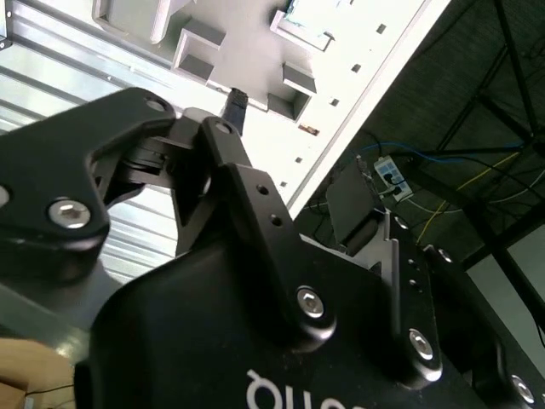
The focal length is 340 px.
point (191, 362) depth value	6 centimeters
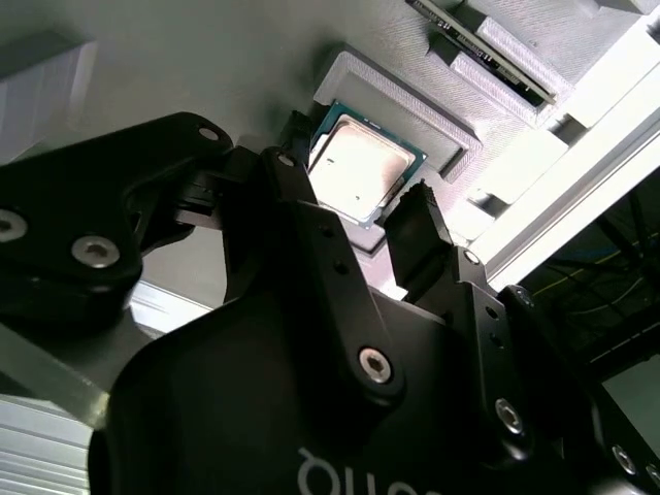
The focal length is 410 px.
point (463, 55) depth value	11 centimeters
